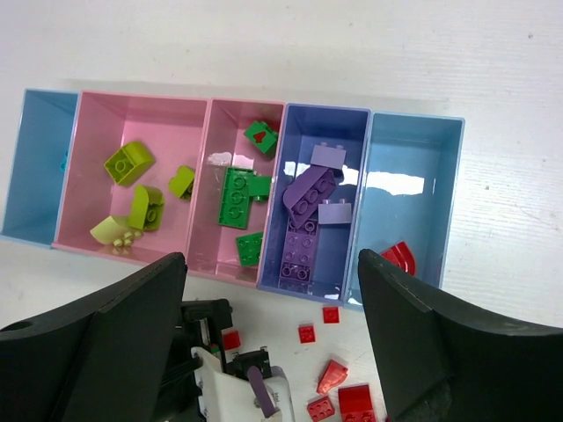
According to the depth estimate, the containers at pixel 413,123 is 11.8 inches from the camera.
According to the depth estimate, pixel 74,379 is 2.8 inches from the camera.
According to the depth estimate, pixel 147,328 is 4.2 inches from the camera.
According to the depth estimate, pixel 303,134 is 14.6 inches from the camera.
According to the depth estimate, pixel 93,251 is 13.5 inches from the camera.
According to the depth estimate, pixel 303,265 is 13.7 inches from the camera.
